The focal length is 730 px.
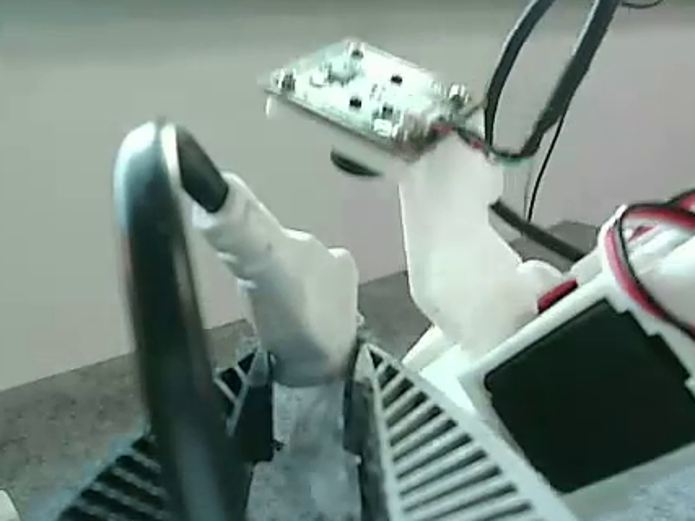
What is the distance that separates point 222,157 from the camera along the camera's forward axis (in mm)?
519

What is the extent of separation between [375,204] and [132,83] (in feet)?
0.751

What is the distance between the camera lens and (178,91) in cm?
48.8

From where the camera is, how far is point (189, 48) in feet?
1.593

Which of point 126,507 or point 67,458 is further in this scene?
point 67,458

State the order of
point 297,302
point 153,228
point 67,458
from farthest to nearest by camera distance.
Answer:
point 67,458 > point 297,302 > point 153,228

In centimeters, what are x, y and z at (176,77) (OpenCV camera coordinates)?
(-11.4, -12.2, 48.5)

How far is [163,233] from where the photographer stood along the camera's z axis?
7.2 centimetres

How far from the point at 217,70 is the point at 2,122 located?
14.5cm

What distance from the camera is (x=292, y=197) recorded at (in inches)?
22.19

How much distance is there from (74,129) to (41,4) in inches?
2.96

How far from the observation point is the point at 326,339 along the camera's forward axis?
5.00 inches

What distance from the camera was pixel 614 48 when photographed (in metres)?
0.756

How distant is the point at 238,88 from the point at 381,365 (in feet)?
1.382

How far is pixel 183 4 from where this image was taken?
47.2 centimetres

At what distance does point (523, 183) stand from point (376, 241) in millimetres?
180

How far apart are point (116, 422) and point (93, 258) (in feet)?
0.359

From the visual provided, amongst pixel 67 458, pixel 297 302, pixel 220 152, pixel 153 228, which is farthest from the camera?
pixel 220 152

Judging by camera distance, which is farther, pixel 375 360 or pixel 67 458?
pixel 67 458

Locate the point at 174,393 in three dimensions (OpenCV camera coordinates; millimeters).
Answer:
(-17, 13, 73)

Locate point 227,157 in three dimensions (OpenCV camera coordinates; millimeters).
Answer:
(-86, -74, 522)

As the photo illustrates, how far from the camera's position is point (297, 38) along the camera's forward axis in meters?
0.533

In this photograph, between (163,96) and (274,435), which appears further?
(163,96)
